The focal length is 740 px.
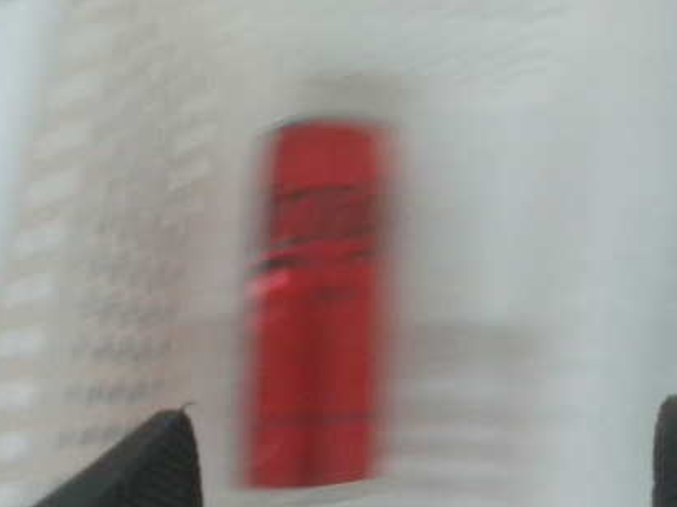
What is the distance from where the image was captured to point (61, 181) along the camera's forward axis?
0.871 ft

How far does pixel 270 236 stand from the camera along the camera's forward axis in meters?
0.270

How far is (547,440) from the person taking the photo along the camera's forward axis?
31.4 centimetres

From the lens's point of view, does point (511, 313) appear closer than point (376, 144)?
No

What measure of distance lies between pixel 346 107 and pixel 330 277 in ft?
0.384

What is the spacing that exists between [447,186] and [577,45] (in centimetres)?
9.3

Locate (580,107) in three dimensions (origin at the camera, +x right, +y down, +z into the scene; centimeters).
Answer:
(11.3, -6.9, 34.3)

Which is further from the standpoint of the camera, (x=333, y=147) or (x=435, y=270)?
(x=435, y=270)

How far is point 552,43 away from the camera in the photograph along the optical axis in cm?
34.6

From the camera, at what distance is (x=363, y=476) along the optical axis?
0.849 ft

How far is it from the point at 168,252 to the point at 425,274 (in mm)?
112

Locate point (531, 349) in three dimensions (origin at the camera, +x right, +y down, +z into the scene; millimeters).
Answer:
(85, 43, 322)

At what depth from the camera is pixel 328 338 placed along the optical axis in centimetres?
25.6

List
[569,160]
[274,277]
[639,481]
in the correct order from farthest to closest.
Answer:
[569,160] → [639,481] → [274,277]

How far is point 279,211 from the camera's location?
270mm

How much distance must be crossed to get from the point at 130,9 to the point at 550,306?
0.700ft

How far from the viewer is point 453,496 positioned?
309 mm

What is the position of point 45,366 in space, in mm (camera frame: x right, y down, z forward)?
(-98, 38, 262)

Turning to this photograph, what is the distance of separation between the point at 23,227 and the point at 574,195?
0.741ft

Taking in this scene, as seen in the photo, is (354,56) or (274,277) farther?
(354,56)

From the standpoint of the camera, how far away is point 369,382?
0.261 metres

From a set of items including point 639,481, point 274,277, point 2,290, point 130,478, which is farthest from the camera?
point 639,481

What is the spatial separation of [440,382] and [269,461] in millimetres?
93
